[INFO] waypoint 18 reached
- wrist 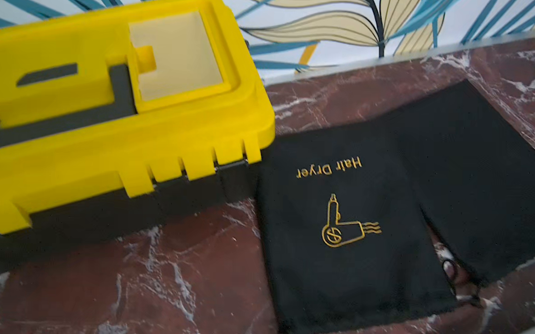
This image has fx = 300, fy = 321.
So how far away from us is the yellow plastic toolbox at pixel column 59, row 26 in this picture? 28.1 cm
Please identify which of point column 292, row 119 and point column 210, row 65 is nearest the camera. Point column 210, row 65
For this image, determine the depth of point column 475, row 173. 43.3 cm
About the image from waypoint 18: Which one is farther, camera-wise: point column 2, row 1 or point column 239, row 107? Point column 2, row 1
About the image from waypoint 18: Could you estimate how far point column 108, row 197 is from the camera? 26.2 cm
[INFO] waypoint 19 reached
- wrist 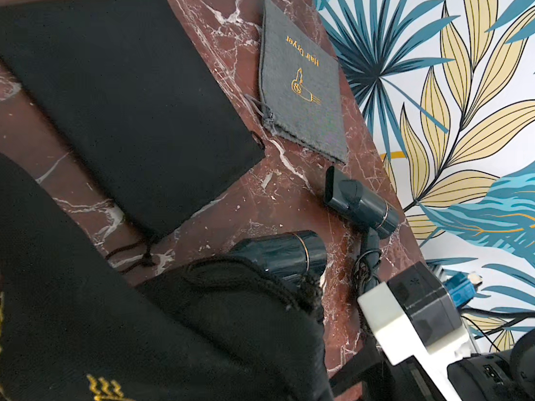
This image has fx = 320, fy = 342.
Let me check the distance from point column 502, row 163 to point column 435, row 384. 61.1 cm
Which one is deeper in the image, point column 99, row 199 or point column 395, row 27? Point column 395, row 27
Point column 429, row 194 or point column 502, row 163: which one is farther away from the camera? Point column 429, row 194
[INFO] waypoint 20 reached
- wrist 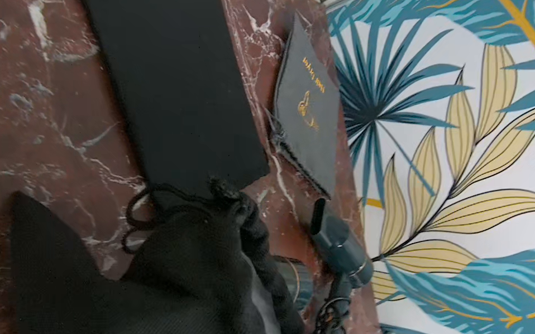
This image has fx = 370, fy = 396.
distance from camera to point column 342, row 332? 58.8 cm
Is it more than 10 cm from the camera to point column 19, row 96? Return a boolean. True
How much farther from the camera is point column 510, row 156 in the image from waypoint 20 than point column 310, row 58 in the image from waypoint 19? 10.0 cm
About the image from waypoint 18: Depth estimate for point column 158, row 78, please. 25.8 cm
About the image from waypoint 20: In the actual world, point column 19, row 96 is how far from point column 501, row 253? 82.8 cm
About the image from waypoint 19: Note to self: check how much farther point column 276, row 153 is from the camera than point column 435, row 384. 34.2 cm
